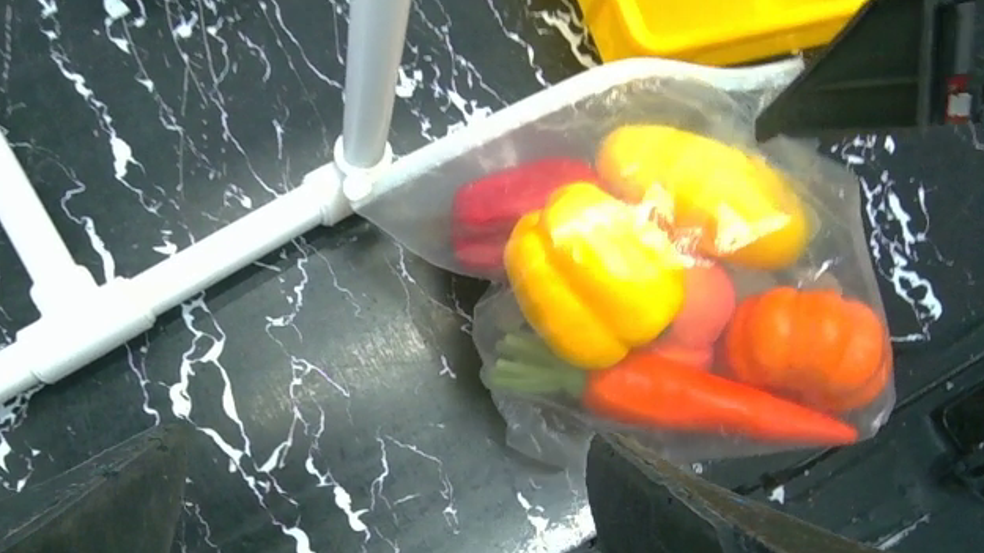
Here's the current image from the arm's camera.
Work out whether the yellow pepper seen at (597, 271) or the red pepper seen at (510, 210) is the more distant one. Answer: red pepper
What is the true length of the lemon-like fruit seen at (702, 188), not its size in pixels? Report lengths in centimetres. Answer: 11.5
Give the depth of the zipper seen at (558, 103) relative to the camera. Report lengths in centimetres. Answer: 35.4
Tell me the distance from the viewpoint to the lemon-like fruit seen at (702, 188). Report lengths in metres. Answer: 0.351
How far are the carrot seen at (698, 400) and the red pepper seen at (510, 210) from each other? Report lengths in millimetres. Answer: 140
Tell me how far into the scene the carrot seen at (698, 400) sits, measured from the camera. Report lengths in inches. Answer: 13.8
